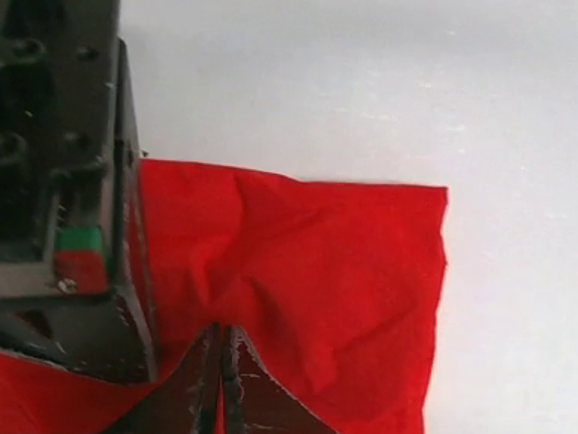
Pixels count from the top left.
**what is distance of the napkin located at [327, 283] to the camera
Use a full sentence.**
By my estimate, the napkin located at [327, 283] is 140 mm from the camera.

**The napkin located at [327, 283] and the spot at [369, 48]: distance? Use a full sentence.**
In the real scene, the napkin located at [327, 283] and the spot at [369, 48] are separated by 61 mm, point to point.

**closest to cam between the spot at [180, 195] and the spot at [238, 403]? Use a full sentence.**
Of the spot at [180, 195] and the spot at [238, 403], the one in front from the camera's view is the spot at [238, 403].

